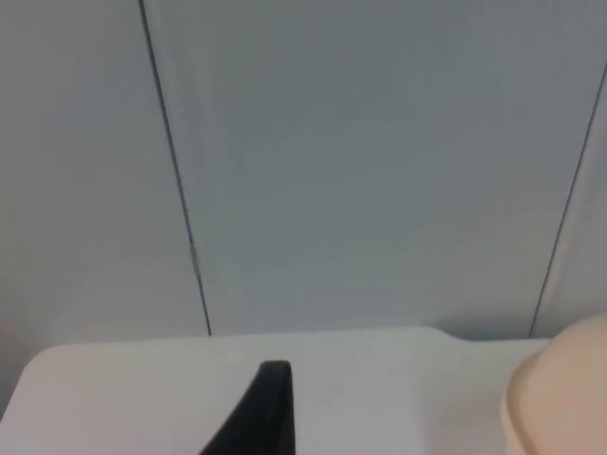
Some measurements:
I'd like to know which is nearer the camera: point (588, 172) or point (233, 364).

point (588, 172)

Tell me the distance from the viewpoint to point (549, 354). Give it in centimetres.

45.0 cm

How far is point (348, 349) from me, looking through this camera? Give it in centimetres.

70.6 cm

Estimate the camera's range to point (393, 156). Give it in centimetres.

57.1 cm

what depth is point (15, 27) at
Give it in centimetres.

48.1 cm

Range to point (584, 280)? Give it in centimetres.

68.4 cm

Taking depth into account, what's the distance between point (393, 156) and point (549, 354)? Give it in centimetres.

23.1 cm

